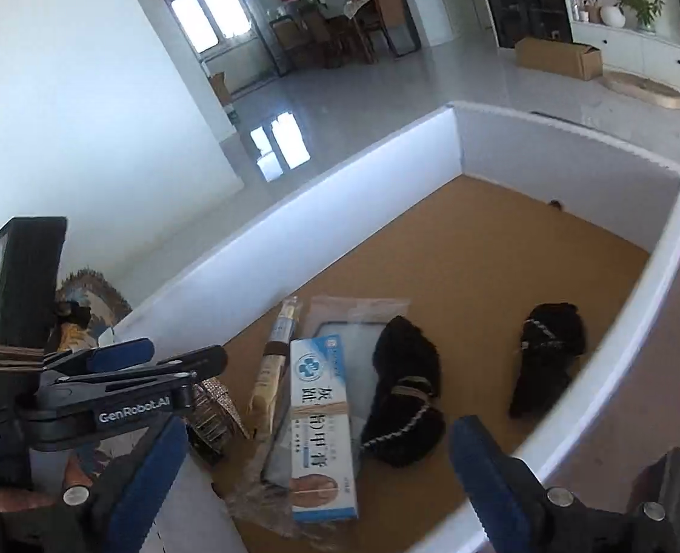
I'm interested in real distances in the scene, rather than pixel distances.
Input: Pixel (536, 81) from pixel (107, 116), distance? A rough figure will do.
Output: roughly 271 cm
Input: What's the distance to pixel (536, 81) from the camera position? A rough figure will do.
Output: Around 216 cm.
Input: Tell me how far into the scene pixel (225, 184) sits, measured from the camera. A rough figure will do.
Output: Looks like 208 cm.
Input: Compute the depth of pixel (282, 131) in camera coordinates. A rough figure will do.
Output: It's roughly 280 cm from the lens.
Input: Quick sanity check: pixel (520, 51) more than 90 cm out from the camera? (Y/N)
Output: Y
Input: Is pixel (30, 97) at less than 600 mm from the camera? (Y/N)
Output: N
